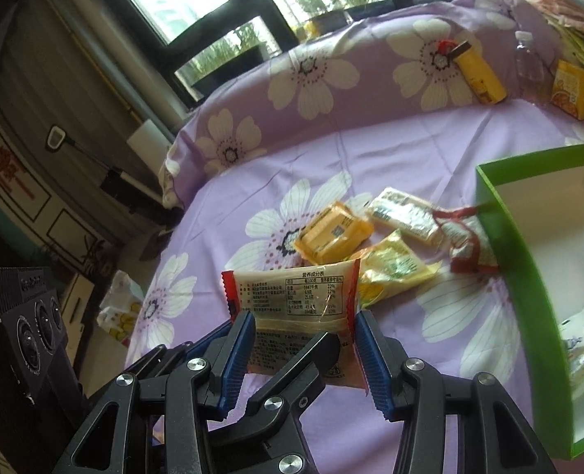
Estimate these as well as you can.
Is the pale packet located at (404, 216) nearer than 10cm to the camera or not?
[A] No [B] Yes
[A]
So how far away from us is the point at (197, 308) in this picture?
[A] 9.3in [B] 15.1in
[B]
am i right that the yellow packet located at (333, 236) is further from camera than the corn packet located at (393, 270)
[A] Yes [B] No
[A]
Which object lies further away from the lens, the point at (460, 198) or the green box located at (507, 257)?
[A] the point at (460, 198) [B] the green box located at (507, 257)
[A]
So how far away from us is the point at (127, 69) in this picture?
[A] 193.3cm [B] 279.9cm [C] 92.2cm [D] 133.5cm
[C]
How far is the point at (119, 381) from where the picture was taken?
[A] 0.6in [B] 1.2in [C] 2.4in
[C]
